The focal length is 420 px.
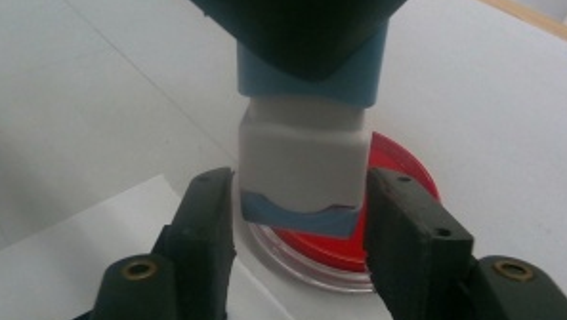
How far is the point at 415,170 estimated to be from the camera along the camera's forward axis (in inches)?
7.01

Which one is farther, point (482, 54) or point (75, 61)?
point (482, 54)

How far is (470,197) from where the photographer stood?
194 mm

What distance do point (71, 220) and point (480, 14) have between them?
0.340 meters

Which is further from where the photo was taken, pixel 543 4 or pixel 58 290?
pixel 543 4

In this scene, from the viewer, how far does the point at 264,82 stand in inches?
2.73

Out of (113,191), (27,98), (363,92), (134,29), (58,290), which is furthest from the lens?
(134,29)

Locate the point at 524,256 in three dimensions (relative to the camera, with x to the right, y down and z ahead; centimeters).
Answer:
(9.9, 4.0, 17.4)

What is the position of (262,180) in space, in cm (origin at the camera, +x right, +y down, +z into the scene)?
(-0.4, 0.4, 7.9)

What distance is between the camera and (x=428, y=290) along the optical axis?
0.068 meters

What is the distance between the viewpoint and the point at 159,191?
0.541 ft

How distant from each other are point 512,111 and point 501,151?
0.144 feet

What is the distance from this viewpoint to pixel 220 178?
0.092 meters

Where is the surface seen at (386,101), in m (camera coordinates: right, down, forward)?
(0.057, -0.032, 0.237)

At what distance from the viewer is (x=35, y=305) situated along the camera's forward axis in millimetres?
125

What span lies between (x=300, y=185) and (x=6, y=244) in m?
0.118

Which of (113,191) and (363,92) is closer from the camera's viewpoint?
(363,92)

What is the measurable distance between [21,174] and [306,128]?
13.9cm

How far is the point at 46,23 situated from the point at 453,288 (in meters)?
0.256

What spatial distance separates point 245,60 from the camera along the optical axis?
6.8 centimetres

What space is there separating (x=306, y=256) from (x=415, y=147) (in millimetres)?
100

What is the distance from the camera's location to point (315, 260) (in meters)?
0.142

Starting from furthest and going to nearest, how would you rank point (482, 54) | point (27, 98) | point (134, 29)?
point (482, 54) → point (134, 29) → point (27, 98)
